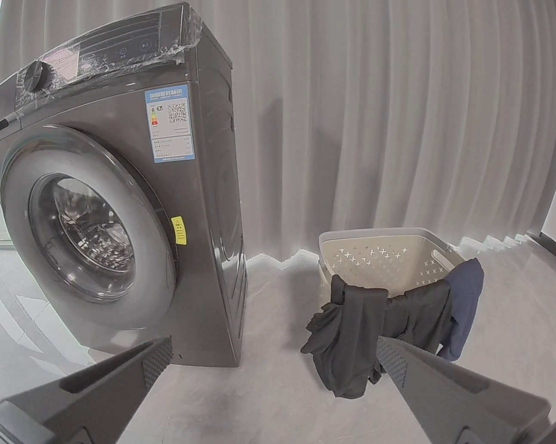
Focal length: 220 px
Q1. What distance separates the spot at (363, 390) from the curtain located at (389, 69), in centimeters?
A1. 102.8 cm

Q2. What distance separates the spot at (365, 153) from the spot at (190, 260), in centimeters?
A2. 80.8 cm

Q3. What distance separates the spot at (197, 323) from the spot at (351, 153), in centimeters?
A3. 80.4 cm

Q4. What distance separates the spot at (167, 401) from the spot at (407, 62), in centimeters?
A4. 142.8 cm

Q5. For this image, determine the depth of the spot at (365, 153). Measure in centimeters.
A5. 88.7 cm

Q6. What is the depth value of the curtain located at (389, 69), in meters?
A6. 0.696 m

